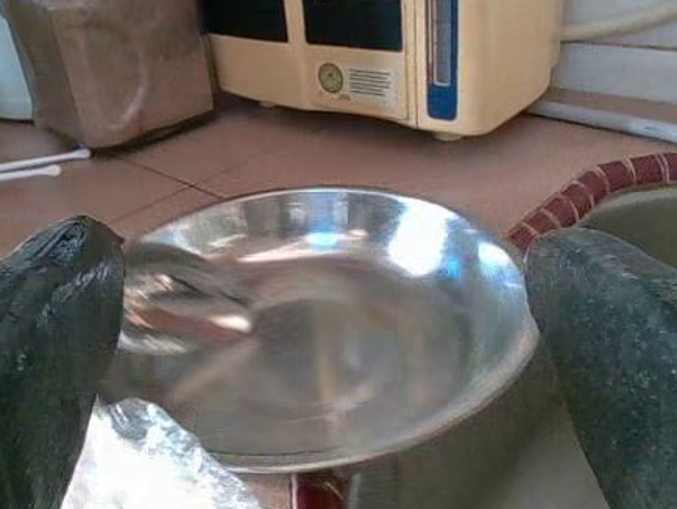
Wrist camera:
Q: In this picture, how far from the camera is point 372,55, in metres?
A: 0.36 m.
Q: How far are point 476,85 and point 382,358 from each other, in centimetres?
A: 17 cm.
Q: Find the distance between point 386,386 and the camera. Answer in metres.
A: 0.22 m.
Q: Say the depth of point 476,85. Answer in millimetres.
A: 334 mm.
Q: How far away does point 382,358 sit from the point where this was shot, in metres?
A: 0.23 m.
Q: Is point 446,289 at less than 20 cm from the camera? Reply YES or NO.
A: NO.
